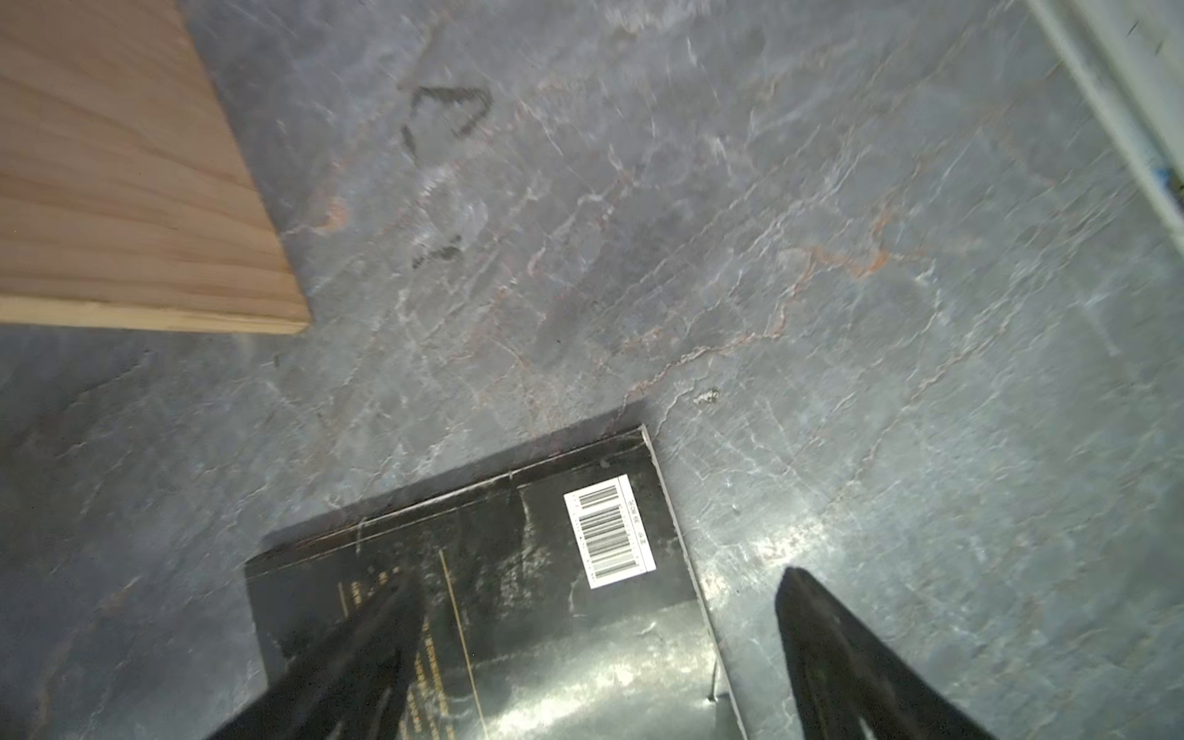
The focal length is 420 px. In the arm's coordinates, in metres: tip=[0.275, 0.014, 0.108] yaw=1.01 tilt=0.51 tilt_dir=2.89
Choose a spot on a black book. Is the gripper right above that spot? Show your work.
Black book: at (569, 645)
Going straight down, the gripper lands at: (627, 486)
Gap right in the image ≈ -0.026 m
Gap up in the image ≈ -0.066 m
Image right, in the arm's axes = (cos(yaw), sin(yaw)) = (cos(1.01), sin(1.01)) = (0.532, 0.847)
Image up, in the arm's axes = (-sin(yaw), cos(yaw)) = (-0.847, 0.532)
Move = gap right × image right + gap up × image up = -0.026 × (0.532, 0.847) + (-0.066) × (-0.847, 0.532) = (0.042, -0.057) m
New position = tip + move = (0.275, 0.014) + (0.042, -0.057) = (0.317, -0.043) m
Length of the move = √(0.042² + (-0.057)²) = 0.071 m
Lined up (within 0.02 m)? 0.071 ≥ 0.02, so no
